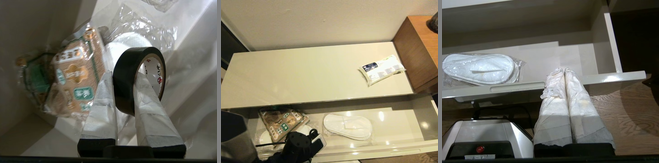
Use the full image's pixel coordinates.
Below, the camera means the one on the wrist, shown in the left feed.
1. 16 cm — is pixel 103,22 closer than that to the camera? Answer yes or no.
No.
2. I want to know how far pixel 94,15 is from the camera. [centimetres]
Roughly 33.9 cm.
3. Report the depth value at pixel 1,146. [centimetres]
Roughly 40.0 cm.
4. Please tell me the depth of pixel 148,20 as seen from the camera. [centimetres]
Roughly 29.5 cm.
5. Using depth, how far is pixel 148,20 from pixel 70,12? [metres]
Roughly 0.171 m.
